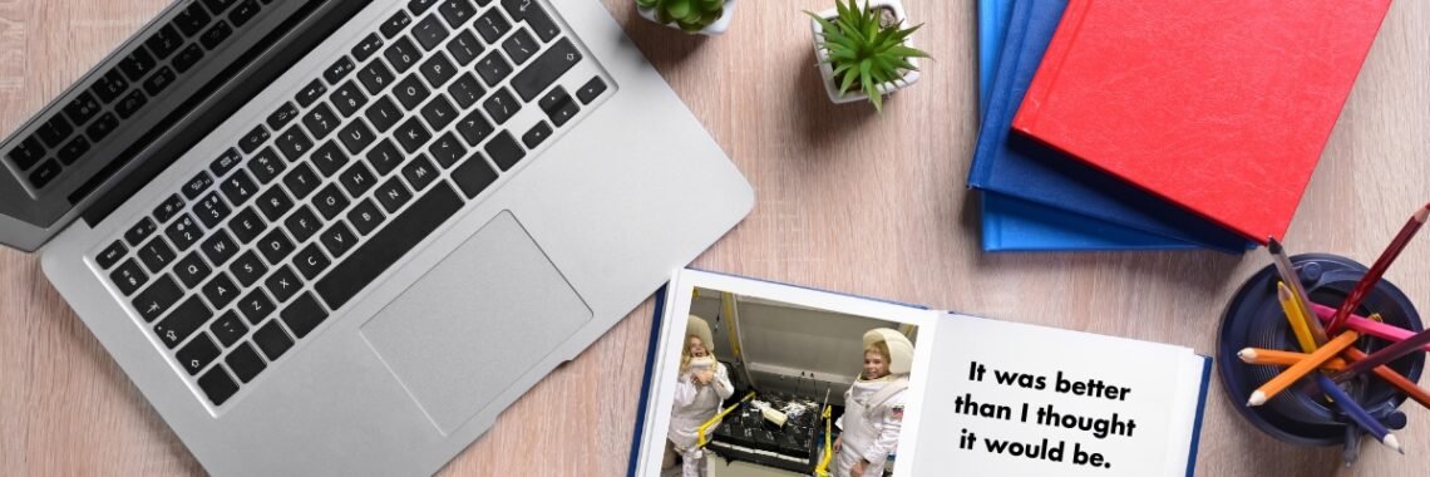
**Question:** How far away does the spacebar key located at (388,245) sit from the point where this was shot in mm?
**Answer:** 664

**Question:** Estimate the distance from the camera to the pencil cup located at (1277,334). Use mm.
**Answer:** 679

**Question:** Compute the depth of the spot at pixel (374,367) in camera coordinates. Use mm.
**Answer:** 675

**Question:** how far between the colored pencil located at (1285,358) and the spot at pixel (464,84)
Use mm.
**Answer:** 447

